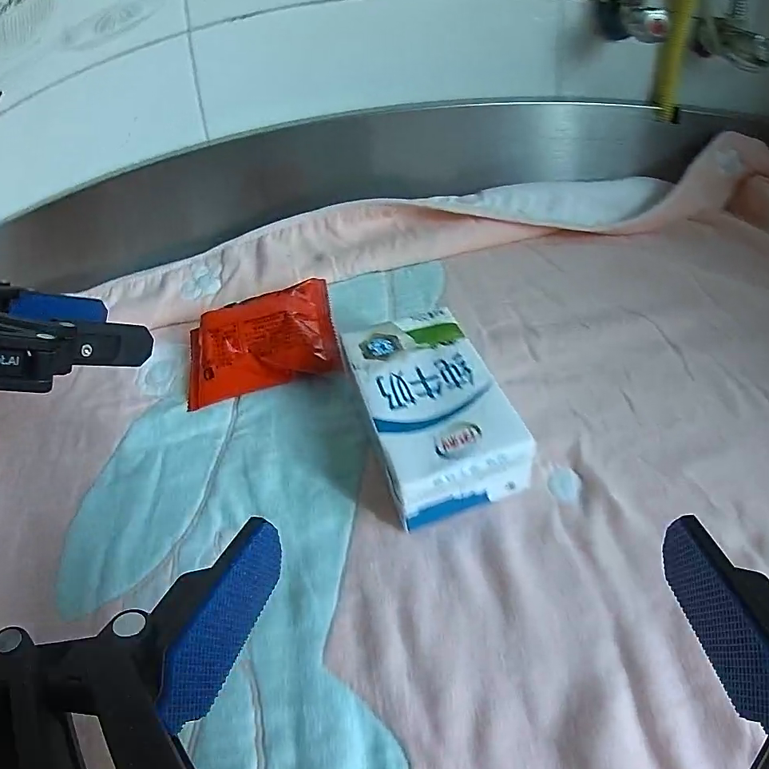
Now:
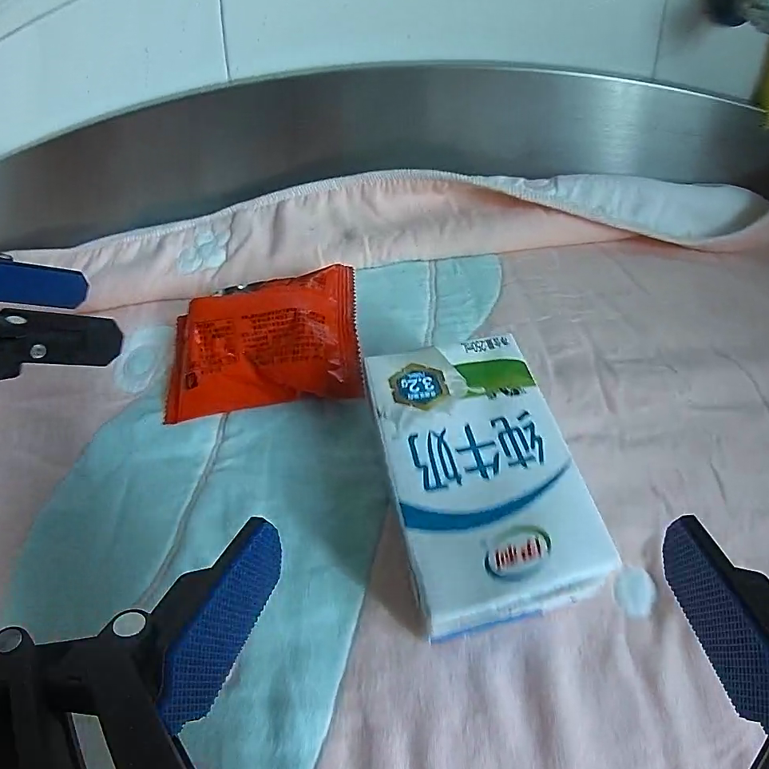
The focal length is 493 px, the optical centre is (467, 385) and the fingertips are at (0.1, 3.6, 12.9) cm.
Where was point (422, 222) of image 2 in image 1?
[377, 241]
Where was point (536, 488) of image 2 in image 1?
[468, 399]
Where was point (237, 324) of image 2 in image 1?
[241, 327]
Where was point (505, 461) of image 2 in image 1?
[445, 385]
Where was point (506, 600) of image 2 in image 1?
[452, 471]
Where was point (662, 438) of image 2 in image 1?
[579, 376]
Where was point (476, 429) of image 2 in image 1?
[423, 369]
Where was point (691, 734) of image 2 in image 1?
[627, 588]
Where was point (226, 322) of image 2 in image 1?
[232, 327]
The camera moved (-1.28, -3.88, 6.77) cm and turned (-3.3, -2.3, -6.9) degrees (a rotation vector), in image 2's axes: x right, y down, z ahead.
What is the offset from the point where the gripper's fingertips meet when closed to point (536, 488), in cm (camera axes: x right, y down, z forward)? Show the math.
Same point in image 1: (468, 399)
Lens distortion: small
Corrected for the turn = (468, 399) rotated by (3.3, 2.3, 6.9) degrees = (488, 372)
Parallax in y = 372 - 488 = -116 px
Pixels from centre = 372 - 385 = -13 px
Depth = (focal length × move down - pixels from centre × move ahead) / parallax = (493 × (-3.88) - (-13) × 6.77) / (-116) = (-1912.84 - (-88.01)) / (-116) = -1824.83 / (-116) = 15.7 cm
Right of the camera = (x - centre x) × depth / focal length = (536 - 467) × 15.7 / 493 = 2.2 cm
Down from the camera = (y - centre y) × depth / focal length = (488 - 385) × 15.7 / 493 = 3.3 cm
Offset = (right, down, depth) - fingertips = (2.2, 3.3, 15.7) - (0.1, 3.6, 12.9) = (2.1, -0.3, 2.8) cm
Would the fingertips close on that exact spot? no
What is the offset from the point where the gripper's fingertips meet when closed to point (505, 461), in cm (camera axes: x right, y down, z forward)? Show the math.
Same point in image 1: (445, 385)
Lens distortion: small
Corrected for the turn = (445, 385) rotated by (3.3, 2.3, 6.9) degrees = (467, 355)
Parallax in y = 355 - 461 = -106 px
Pixels from centre = 355 - 385 = -30 px
Depth = (focal length × move down - pixels from centre × move ahead) / parallax = (493 × (-3.88) - (-30) × 6.77) / (-106) = (-1912.84 - (-203.1)) / (-106) = -1709.74 / (-106) = 16.1 cm
Right of the camera = (x - centre x) × depth / focal length = (505 - 467) × 16.1 / 493 = 1.2 cm
Down from the camera = (y - centre y) × depth / focal length = (461 - 385) × 16.1 / 493 = 2.5 cm
Offset = (right, down, depth) - fingertips = (1.2, 2.5, 16.1) - (0.1, 3.6, 12.9) = (1.1, -1.1, 3.2) cm
Would the fingertips close on that exact spot? no
